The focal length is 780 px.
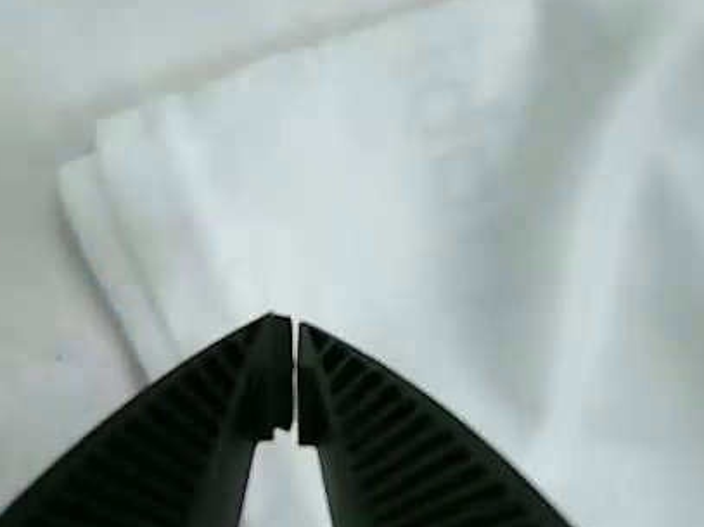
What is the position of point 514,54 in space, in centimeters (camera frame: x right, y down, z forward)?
(3.5, -4.5, 16.8)

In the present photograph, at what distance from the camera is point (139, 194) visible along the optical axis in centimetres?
17.4

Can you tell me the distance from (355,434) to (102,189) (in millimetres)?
100

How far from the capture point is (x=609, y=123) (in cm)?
17.3

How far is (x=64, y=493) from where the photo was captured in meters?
0.09

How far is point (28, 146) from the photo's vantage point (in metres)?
0.17

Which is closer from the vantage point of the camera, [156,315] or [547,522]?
[547,522]

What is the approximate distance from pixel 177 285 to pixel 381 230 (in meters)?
0.05

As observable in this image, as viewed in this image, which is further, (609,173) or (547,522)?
(609,173)

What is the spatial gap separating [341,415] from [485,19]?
9.8 centimetres

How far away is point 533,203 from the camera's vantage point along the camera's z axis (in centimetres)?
17.7

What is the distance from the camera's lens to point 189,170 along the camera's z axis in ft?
0.57

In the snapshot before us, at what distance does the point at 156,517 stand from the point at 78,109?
0.11m

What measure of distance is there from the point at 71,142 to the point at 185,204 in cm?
2.8

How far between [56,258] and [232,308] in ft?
0.14

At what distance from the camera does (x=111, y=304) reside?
0.18 metres

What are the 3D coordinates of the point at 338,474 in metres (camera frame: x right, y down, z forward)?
(-0.002, 0.026, 0.097)

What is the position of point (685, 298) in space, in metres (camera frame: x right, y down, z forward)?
(0.077, 0.008, 0.183)

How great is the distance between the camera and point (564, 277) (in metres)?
0.18

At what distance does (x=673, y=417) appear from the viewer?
19.1cm
